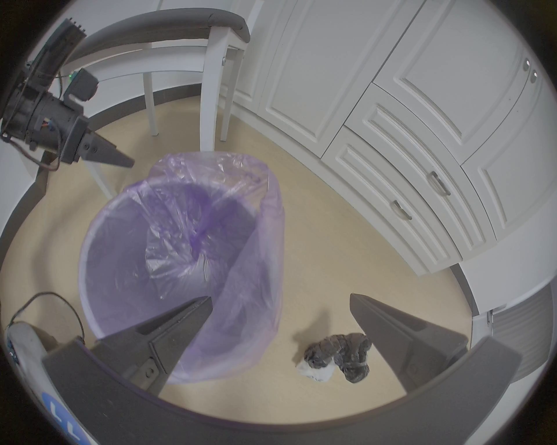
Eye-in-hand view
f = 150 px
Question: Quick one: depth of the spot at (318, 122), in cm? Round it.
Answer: Somewhere near 52 centimetres.

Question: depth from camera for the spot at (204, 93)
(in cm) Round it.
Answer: I'd estimate 17 centimetres.

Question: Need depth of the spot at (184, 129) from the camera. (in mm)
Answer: The spot at (184, 129) sits about 573 millimetres away.

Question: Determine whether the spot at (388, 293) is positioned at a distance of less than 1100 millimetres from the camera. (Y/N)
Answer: Y

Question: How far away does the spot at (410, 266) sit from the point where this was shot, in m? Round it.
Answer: Approximately 0.61 metres.

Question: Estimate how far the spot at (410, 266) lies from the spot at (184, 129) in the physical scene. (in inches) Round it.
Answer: Straight line: 52 inches.

